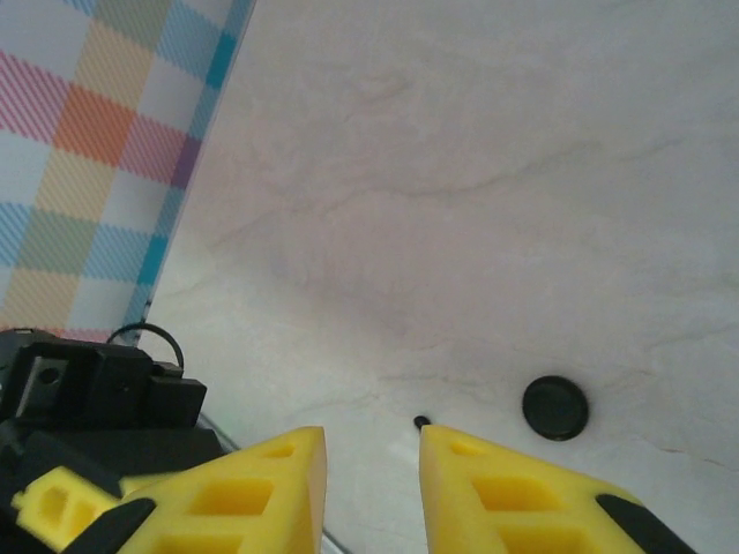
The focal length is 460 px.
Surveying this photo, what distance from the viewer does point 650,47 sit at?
0.36 m

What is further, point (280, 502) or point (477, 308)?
point (477, 308)

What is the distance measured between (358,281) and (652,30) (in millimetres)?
336

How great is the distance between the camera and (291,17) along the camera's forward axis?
61.0cm

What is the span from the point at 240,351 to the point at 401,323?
0.23 m

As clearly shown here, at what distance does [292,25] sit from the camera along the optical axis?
23.86 inches

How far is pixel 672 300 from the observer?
32.7cm

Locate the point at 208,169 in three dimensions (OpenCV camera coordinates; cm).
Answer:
(-22.9, -16.1, 66.6)

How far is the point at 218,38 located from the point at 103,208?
32.4 cm

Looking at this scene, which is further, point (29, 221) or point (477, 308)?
point (29, 221)

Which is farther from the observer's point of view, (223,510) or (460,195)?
(460,195)

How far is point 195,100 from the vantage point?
728mm

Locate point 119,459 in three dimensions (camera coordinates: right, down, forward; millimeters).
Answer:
(-71, 53, 130)

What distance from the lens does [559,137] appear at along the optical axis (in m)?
0.39

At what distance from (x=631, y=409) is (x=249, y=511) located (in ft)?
1.12

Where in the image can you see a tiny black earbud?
(422, 424)

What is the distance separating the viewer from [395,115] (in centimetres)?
48.9

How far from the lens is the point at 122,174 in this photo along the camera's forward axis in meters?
0.68
